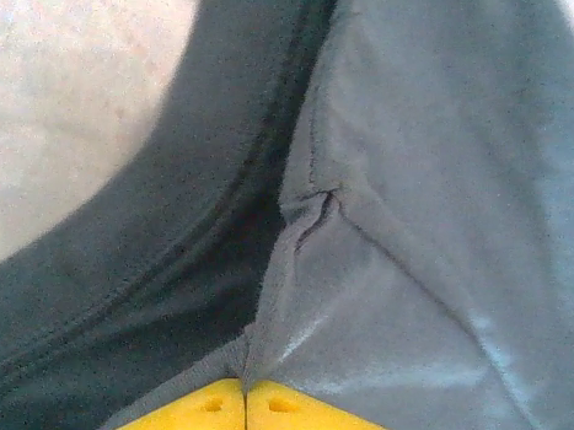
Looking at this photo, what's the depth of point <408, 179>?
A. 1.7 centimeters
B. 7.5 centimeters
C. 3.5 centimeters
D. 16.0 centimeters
D
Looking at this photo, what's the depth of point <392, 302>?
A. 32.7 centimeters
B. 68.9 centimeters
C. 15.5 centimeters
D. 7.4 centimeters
C
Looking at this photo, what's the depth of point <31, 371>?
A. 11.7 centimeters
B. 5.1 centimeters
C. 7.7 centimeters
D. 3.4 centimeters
A
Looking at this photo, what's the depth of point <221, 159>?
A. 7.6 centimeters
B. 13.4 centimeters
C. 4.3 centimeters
B
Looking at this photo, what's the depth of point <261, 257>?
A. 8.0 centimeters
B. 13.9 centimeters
B
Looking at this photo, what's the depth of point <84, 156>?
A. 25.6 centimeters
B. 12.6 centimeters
B
